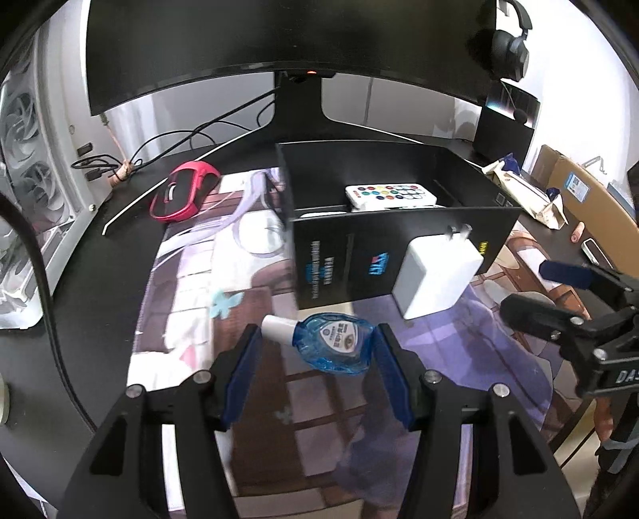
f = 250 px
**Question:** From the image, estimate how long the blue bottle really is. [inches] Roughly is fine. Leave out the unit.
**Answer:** 2

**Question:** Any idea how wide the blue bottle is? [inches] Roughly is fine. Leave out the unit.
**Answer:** 1

